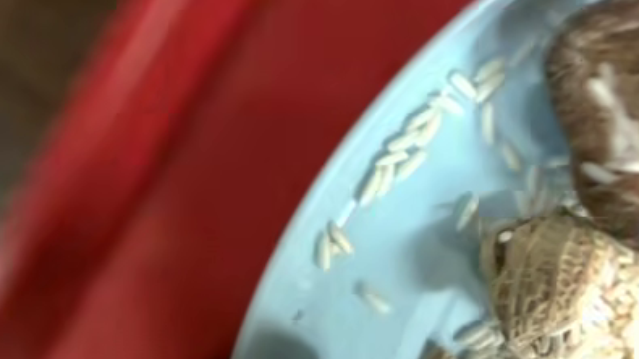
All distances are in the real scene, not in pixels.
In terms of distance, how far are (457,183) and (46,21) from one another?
0.070 metres

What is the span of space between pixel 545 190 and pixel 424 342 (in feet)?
0.106

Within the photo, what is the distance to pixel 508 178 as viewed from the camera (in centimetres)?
8.7

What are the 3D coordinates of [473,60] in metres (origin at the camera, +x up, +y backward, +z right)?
(0.018, -0.082, 0.023)

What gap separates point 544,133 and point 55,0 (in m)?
0.079

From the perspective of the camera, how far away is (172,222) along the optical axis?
0.082m

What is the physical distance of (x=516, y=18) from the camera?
82 millimetres

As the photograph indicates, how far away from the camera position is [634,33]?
7.6 centimetres

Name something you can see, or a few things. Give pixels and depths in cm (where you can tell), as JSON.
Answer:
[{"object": "red serving tray", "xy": [159, 117], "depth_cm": 7.8}, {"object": "pale blue plate", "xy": [402, 278]}]

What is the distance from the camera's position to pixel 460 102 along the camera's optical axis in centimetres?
8.3

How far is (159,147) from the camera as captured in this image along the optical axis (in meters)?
0.079

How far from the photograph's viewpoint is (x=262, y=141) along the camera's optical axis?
0.081 meters

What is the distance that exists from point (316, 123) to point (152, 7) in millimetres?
30

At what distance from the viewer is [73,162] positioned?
0.078m

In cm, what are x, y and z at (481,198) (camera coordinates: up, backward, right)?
(-0.3, -8.8, 2.6)
